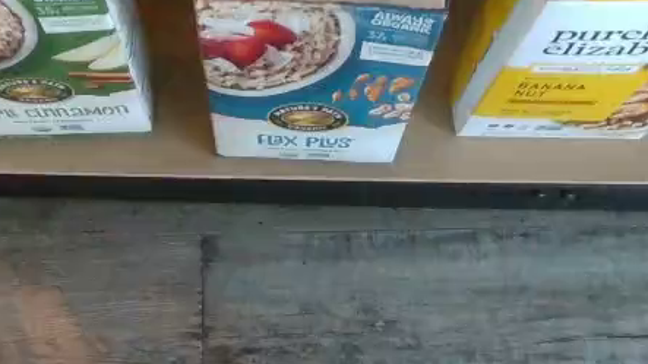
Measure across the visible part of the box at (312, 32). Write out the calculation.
True size: about 12.1 cm
Endpoints: (199, 32), (439, 32)
Apparent size = 439 - 199 = 240 px
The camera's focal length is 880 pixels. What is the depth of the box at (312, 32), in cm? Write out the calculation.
Depth = focal length * true size / apparent size = 880 * 12.1 / 240 = 44.4 cm
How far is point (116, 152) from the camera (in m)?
0.624
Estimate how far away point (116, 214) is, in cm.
69.7
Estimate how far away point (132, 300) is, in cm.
68.3
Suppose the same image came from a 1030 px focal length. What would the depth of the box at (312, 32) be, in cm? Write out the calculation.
Depth = focal length * true size / apparent size = 1030 * 12.1 / 240 = 51.9 cm
